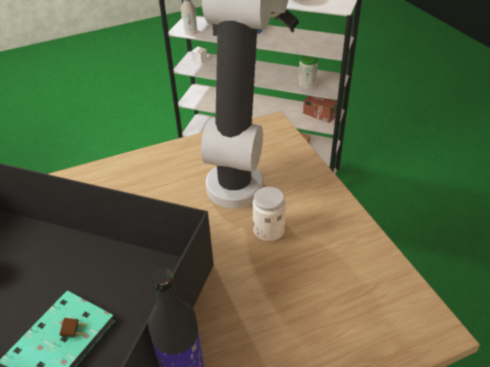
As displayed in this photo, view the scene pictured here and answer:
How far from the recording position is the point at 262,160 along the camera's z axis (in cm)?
137.4

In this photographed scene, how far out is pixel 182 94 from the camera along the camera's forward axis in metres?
3.029

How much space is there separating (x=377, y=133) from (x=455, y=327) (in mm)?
1822

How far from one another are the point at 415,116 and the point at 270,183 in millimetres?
1771

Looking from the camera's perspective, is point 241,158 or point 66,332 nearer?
point 66,332

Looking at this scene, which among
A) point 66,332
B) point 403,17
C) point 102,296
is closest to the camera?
point 66,332

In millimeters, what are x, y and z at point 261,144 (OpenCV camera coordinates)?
(39, -93, 1223)

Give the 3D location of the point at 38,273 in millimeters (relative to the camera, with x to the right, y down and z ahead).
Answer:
(-449, 196, 1111)

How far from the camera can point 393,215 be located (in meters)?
2.266

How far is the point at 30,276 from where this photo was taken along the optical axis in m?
1.105

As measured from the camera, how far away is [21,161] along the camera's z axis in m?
2.606

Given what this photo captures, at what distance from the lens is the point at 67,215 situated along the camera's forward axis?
1171 mm

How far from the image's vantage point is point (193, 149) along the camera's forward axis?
1418 millimetres

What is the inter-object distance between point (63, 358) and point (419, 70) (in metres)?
2.823

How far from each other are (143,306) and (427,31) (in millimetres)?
3174

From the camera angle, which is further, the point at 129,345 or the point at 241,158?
the point at 241,158

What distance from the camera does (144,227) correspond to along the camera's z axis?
43.47 inches
